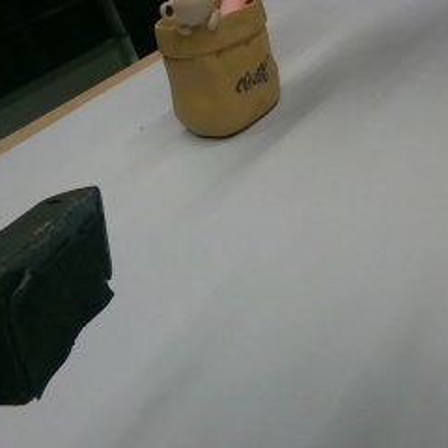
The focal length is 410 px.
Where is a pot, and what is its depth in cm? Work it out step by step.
Position in the image: (221, 71)
Endpoints: (169, 74), (271, 53)
Apparent size = √((271 − 169)² + (74 − 53)²) = 104 px
Real size ≈ 7.4 cm
Distance from the camera = focal length × real size / apparent size = 410 × 7.4 / 104 = 29.2 cm
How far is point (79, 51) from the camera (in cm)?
162.3
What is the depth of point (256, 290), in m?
0.186
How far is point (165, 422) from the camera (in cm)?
14.9
